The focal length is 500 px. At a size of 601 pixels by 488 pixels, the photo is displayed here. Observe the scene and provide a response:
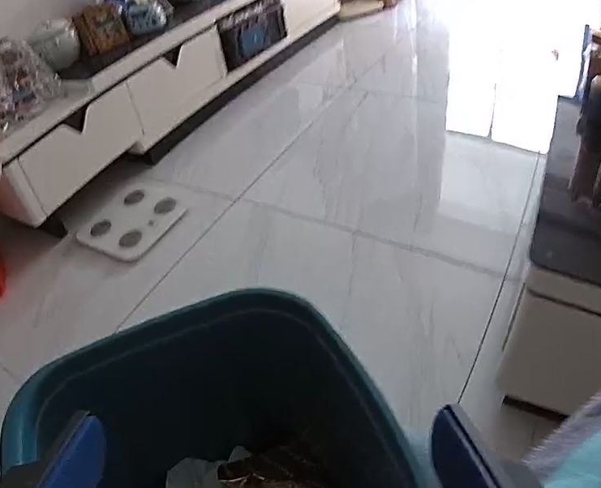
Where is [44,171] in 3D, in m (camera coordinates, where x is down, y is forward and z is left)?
(-0.232, 1.344, 0.759)

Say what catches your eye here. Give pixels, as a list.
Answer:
- teal bin [209, 481]

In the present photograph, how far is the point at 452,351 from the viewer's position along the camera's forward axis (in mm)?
1049

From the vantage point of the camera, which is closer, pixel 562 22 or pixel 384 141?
pixel 384 141

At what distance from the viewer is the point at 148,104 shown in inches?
65.09

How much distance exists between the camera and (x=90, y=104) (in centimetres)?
143.7

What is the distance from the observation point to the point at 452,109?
1852 millimetres

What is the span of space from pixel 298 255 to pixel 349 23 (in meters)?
1.912

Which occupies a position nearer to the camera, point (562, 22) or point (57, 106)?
point (57, 106)

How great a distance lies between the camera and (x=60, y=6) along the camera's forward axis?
155.9cm

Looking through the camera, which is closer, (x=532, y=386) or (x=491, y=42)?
(x=532, y=386)

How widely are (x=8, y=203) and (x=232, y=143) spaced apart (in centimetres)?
82.2

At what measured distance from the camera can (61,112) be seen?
4.457ft

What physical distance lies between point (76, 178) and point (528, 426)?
1426 mm

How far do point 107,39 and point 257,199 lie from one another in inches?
31.67

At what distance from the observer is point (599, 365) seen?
70.5cm

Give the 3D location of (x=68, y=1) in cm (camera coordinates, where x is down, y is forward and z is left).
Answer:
(-94.4, 158.3, 85.1)

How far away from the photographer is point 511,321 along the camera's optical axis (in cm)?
111.3
